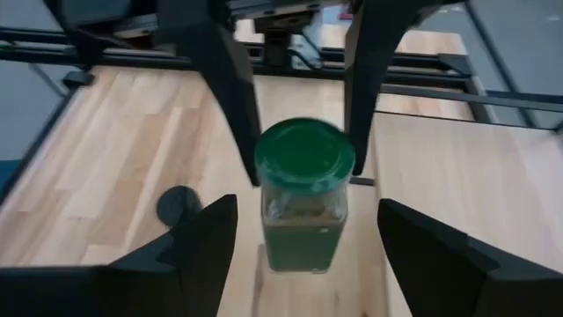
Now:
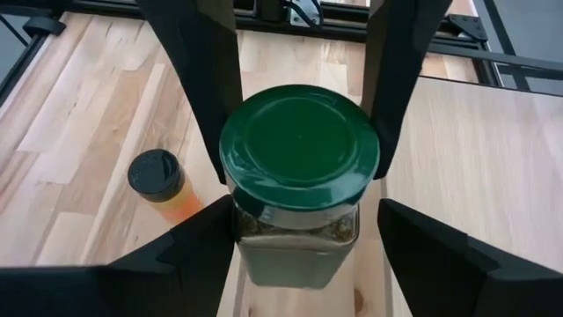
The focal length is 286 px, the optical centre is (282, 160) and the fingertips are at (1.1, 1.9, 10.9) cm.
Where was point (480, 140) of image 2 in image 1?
[465, 169]
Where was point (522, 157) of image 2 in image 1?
[503, 182]
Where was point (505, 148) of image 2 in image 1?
[487, 175]
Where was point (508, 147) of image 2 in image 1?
[490, 174]
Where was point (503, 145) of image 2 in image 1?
[484, 171]
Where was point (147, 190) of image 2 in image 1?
[171, 222]
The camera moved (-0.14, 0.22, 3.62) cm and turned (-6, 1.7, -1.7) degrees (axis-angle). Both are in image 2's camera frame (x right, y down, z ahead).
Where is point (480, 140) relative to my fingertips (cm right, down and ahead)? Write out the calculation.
Match in image 1: (465, 169)
Lens distortion: small
Corrected for the turn = (465, 169) rotated by (6, -1.7, 1.7) degrees = (454, 144)
Parallax in x = 454 - 480 = -26 px
Pixels from centre = 454 - 282 = 172 px
Depth = (focal length * move right - pixels from centre * move ahead) / parallax = (286 * (-0.14) - 172 * 3.62) / (-26) = (-40.04 - 622.64) / (-26) = -662.68 / (-26) = 25.5 cm
Right of the camera ≈ 17.9 cm
Down from the camera ≈ -1.8 cm
From the fingertips = (right, down, depth) - fingertips = (17.9, -1.8, 25.5) - (1.1, 1.9, 10.9) = (16.8, -3.7, 14.6) cm
Would closing now pinch that exact spot? no
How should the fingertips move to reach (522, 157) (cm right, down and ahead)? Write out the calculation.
Match in image 1: (503, 182)
Lens distortion: small
Corrected for the turn = (503, 182) rotated by (6, -1.7, 1.7) degrees = (489, 158)
Parallax in x = 489 - 522 = -33 px
Pixels from centre = 489 - 282 = 207 px
Depth = (focal length * move right - pixels from centre * move ahead) / parallax = (286 * (-0.14) - 207 * 3.62) / (-33) = (-40.04 - 749.34) / (-33) = -789.38 / (-33) = 23.9 cm
Right of the camera ≈ 20.4 cm
Down from the camera ≈ -0.3 cm
From the fingertips = (right, down, depth) - fingertips = (20.4, -0.3, 23.9) - (1.1, 1.9, 10.9) = (19.3, -2.2, 13.0) cm
Would closing now pinch that exact spot? no
